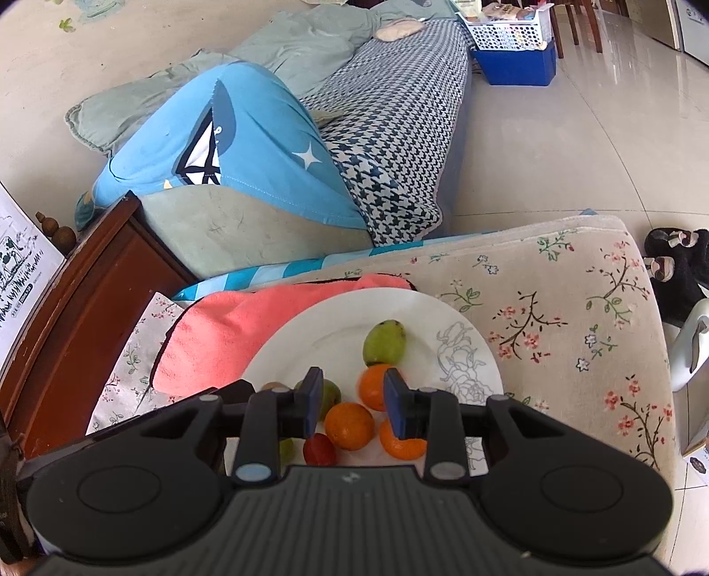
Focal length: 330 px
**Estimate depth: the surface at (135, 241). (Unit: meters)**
Roughly 0.425 m from the viewpoint.

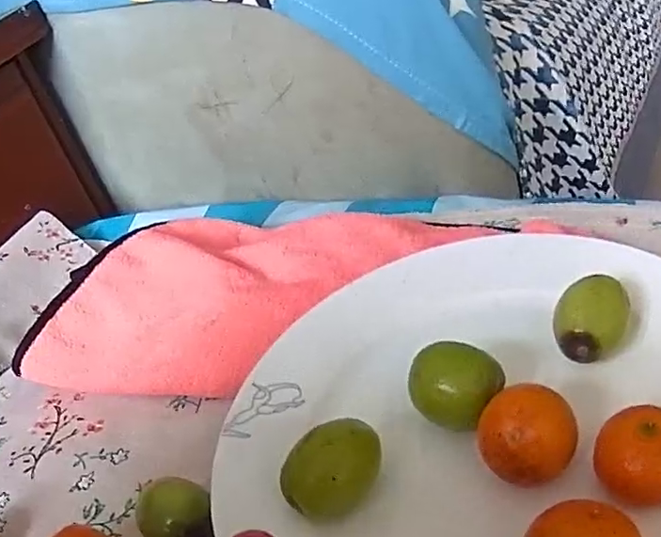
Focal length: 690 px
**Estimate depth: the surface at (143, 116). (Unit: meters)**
Roughly 0.487 m from the viewpoint.

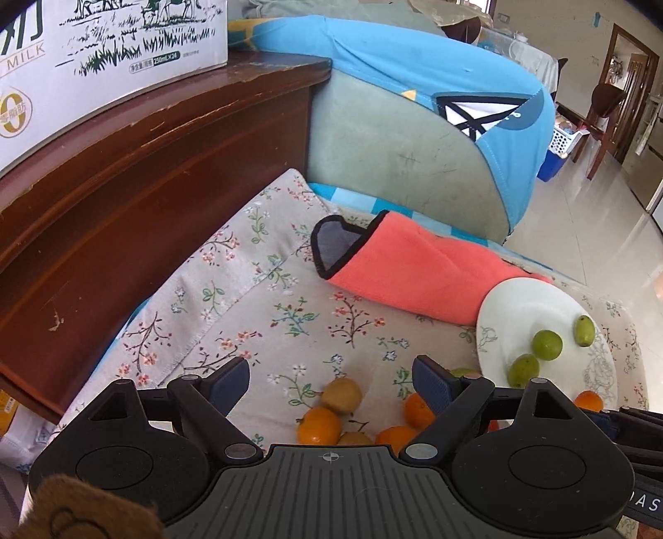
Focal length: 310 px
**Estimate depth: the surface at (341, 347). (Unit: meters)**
Roughly 0.257 m from the viewpoint.

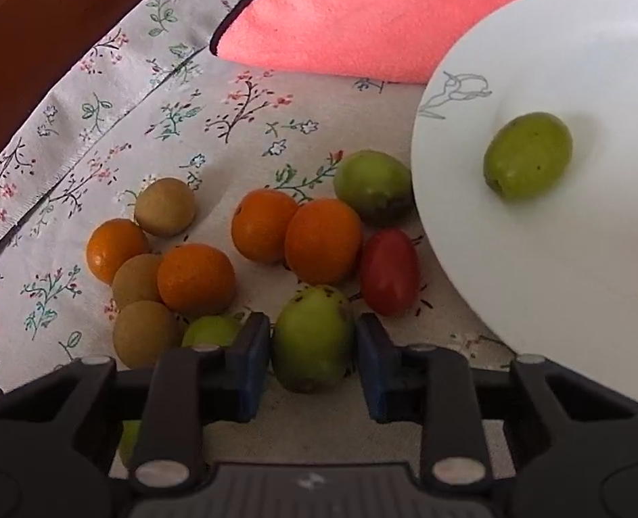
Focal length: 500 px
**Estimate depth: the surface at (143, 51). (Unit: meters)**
Roughly 0.326 m from the viewpoint.

